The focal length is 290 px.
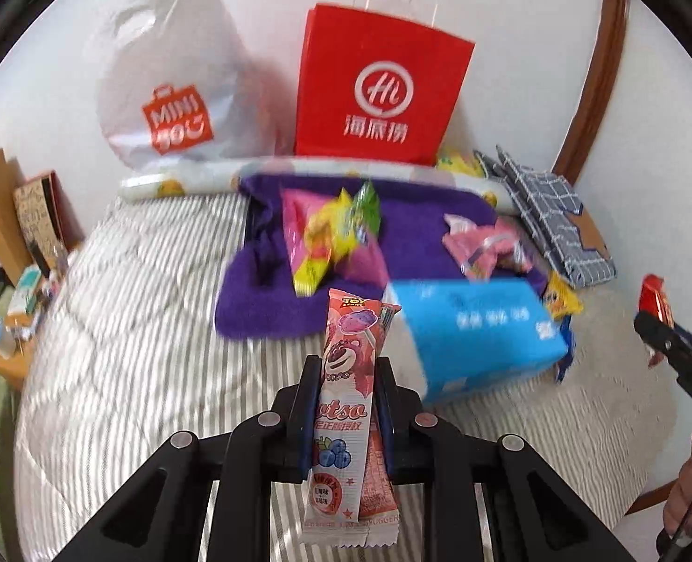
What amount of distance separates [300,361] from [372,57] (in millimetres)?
380

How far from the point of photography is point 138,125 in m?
0.267

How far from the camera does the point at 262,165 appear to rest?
0.337m

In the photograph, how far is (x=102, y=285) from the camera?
0.221 m

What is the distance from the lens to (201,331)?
215 mm

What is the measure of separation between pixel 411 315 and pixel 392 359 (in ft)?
0.122

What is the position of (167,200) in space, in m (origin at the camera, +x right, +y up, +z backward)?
(-0.247, 0.115, -0.333)

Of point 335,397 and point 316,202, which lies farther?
point 316,202

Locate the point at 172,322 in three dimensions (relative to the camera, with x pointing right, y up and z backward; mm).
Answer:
(-151, -35, -214)

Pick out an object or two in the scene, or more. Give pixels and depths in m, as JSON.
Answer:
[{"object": "striped bed", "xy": [123, 324], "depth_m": 0.199}, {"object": "purple towel", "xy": [416, 217], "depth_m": 0.374}, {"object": "white plastic bag", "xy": [173, 81], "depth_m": 0.234}, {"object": "blue tissue pack", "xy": [476, 333], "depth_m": 0.182}, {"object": "red paper bag", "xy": [379, 85], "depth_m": 0.332}, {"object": "long pink Lotso snack stick", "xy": [349, 389], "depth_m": 0.094}]

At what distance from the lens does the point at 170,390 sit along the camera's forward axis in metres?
0.172

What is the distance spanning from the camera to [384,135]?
1.280ft

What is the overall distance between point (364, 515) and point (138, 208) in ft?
1.371

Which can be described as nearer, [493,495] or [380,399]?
[493,495]

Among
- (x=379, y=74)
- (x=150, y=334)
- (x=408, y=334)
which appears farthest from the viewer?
(x=379, y=74)

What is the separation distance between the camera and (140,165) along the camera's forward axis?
11.94 inches

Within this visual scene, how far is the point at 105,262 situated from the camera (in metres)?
0.242

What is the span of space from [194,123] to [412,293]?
332mm
